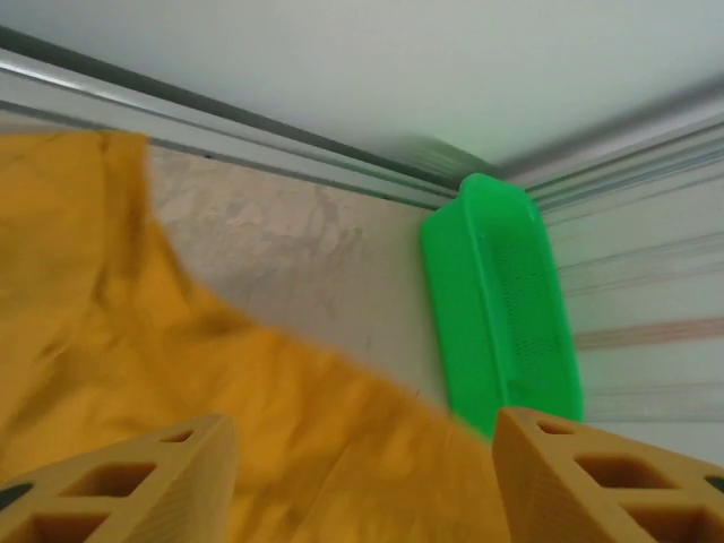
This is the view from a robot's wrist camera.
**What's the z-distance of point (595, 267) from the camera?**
About 67.6 centimeters

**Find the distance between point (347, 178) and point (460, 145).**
About 23.2 centimeters

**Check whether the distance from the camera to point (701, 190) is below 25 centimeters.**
No

